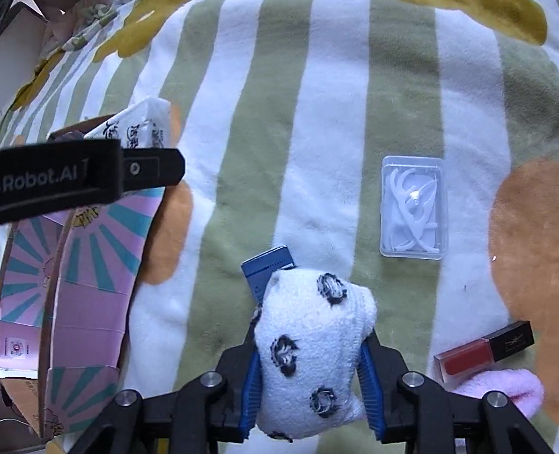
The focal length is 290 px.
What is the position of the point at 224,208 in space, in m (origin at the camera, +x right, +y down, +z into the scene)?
(-0.052, -0.017, 0.266)

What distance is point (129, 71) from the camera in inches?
14.71

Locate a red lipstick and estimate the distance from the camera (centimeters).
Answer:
(484, 347), 15.2 centimeters

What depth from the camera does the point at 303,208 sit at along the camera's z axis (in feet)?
0.793

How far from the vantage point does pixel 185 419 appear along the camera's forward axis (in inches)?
2.19

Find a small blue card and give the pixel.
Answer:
[269, 270]

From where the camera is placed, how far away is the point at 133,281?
10.28 inches

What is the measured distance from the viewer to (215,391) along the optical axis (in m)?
0.068

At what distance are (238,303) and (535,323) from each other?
25.3 centimetres

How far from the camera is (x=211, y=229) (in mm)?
264

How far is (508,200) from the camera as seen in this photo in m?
0.184

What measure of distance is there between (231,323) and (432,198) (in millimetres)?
198

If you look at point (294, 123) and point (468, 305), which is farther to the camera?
point (294, 123)

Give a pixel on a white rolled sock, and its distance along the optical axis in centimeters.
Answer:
[313,350], 8.3 centimeters

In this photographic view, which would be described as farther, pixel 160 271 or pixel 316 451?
pixel 160 271

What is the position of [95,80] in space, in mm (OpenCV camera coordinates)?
(-347, -278, 400)

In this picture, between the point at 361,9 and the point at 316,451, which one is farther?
the point at 361,9

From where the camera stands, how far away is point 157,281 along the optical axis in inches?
10.48

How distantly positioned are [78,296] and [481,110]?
1.300 feet

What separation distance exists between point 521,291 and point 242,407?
224 mm
